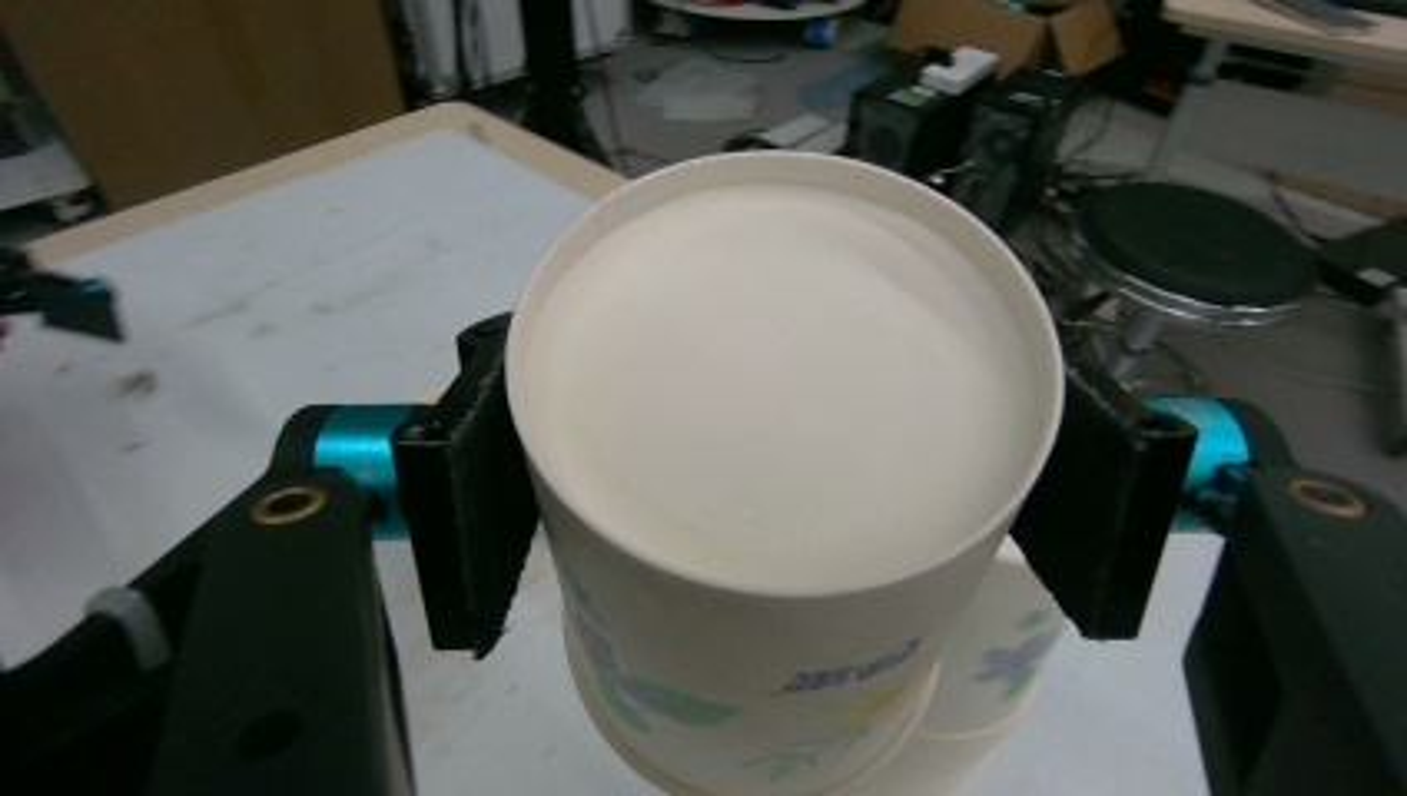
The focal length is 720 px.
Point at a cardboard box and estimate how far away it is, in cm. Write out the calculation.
Pixel: (1063, 34)
Endpoints: (894, 38), (1119, 38)
Size in pixels = 1119 - 894 = 225 px
Physical size ~ 74.0 cm
Depth = focal length * physical size / size in pixels = 720 * 74.0 / 225 = 236.8 cm
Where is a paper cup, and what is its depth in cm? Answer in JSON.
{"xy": [784, 353], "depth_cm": 8.6}
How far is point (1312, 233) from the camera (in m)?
1.99
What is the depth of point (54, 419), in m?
0.41
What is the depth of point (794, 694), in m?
0.08
